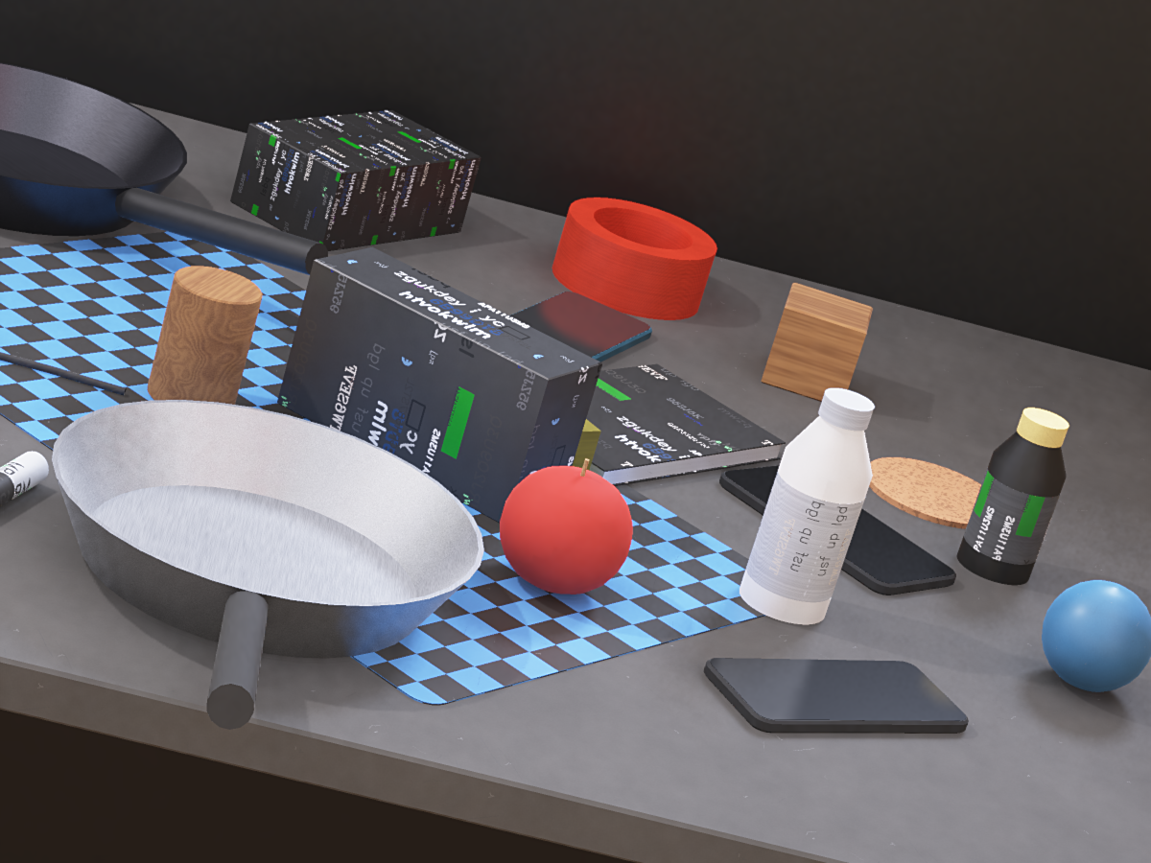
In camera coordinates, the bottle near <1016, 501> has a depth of 2.01 metres.
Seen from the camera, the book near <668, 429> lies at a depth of 2.08 metres.
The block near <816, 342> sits 2.23 metres from the camera.
